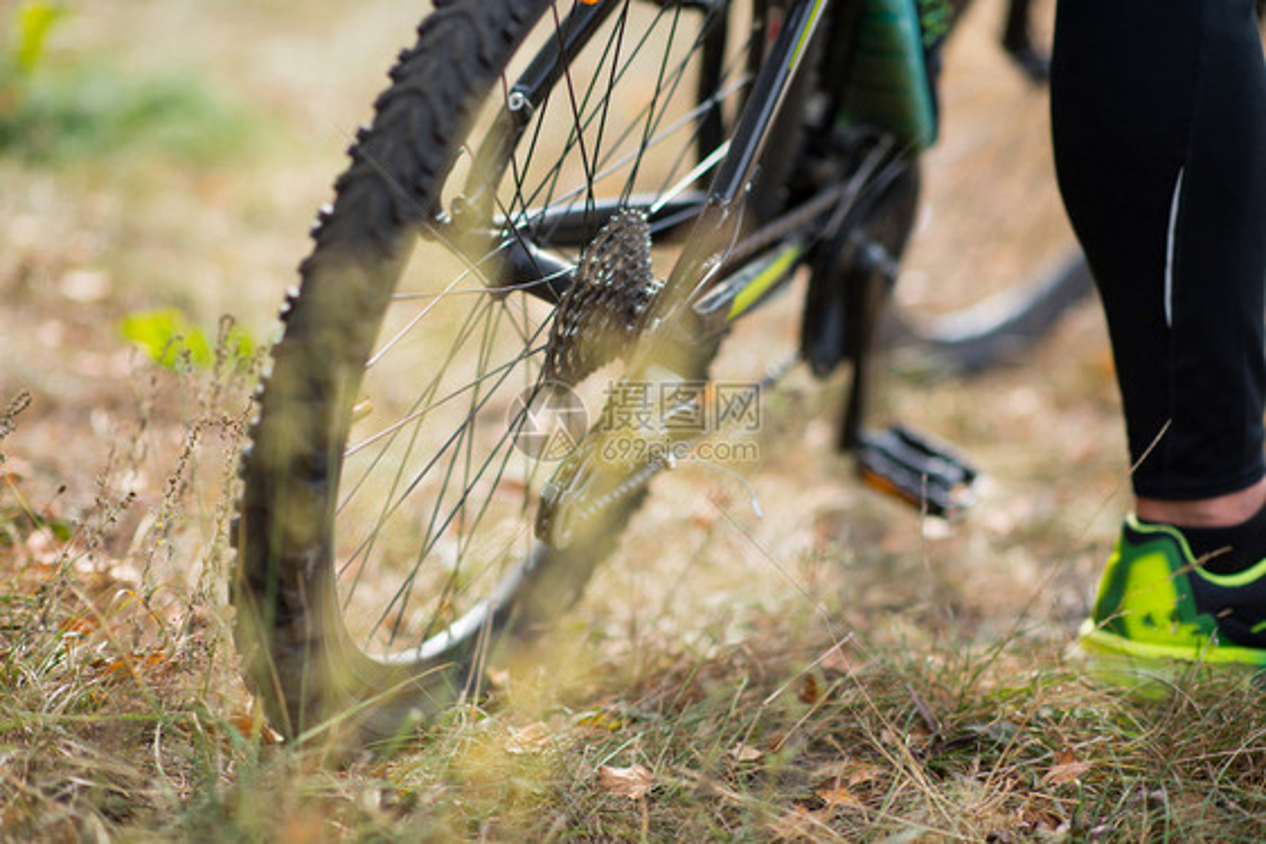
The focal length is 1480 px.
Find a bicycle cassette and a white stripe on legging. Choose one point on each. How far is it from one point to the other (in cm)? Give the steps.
Bicycle cassette: pixel (604, 302), depth ≈ 92.4 cm
White stripe on legging: pixel (1170, 250), depth ≈ 93.3 cm
Gap in the image plane ≈ 35.8 cm
Depth gap = 93.3 − 92.4 = 0.9 cm
Total distance = √(gap in the image plane² + depth gap²) = √(35.8² + 0.9²) = 35.8 cm
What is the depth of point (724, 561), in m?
1.301
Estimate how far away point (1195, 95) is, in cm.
89.8
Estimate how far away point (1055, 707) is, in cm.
97.0
